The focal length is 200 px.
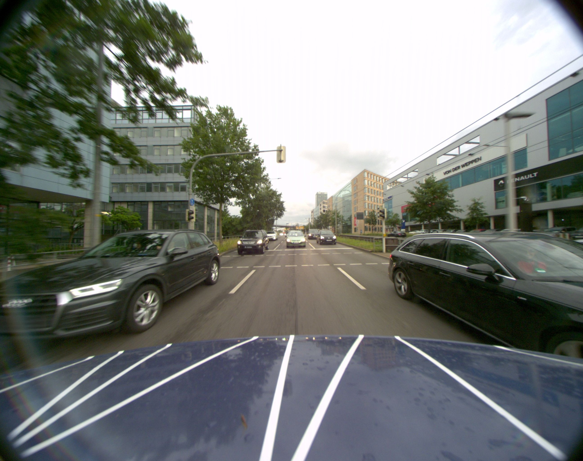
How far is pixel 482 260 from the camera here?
381 centimetres

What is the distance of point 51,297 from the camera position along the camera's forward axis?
100 inches

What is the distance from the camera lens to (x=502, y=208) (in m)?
34.1

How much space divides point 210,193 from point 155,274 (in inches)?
581

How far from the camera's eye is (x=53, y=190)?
15522 millimetres

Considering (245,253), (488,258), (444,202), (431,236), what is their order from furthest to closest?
(431,236) > (444,202) > (245,253) > (488,258)

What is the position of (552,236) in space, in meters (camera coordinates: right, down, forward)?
(25.84, 0.41, 20.35)

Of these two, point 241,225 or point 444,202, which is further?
point 241,225

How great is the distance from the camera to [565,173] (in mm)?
26490

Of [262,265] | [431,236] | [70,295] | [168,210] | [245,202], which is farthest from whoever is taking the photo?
[168,210]

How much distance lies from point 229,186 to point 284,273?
11582mm

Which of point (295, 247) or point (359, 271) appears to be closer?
point (359, 271)

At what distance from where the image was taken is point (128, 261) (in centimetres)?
475

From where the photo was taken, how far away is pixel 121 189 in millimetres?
38230

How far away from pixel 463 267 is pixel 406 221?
2539 inches

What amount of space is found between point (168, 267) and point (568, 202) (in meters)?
44.1

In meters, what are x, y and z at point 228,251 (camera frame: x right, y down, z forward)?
(-4.86, 1.43, 15.43)

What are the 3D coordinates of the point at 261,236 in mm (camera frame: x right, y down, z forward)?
(-2347, 305, 15356)

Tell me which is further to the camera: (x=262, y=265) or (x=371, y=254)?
(x=371, y=254)

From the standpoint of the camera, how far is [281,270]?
846cm

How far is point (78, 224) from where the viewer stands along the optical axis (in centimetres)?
468

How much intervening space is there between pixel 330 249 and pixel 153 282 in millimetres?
14520

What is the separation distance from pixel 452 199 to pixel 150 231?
55.3 meters
